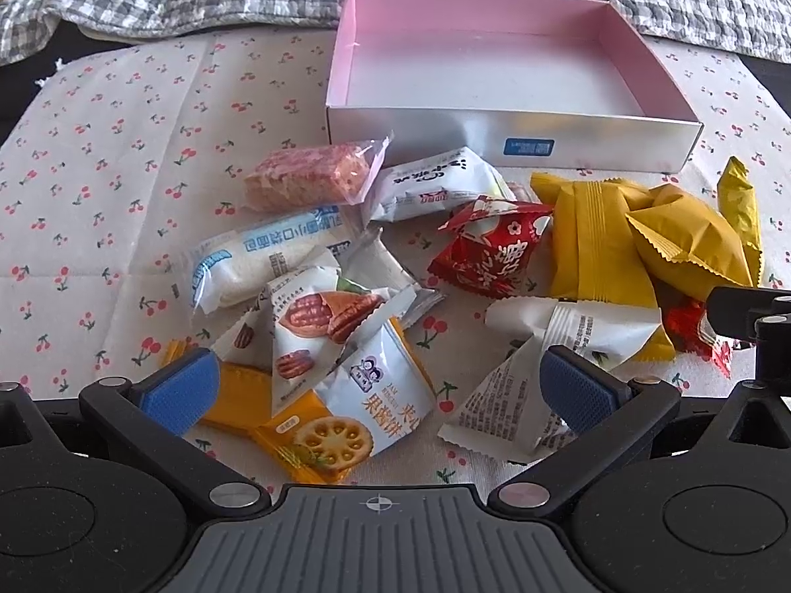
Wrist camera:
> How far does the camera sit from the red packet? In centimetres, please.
21.4
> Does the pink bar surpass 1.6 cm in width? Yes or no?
Yes.
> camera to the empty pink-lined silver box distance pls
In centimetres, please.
29.2
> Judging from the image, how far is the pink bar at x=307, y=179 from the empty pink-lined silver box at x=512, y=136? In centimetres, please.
12.7
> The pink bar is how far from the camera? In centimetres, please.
26.2
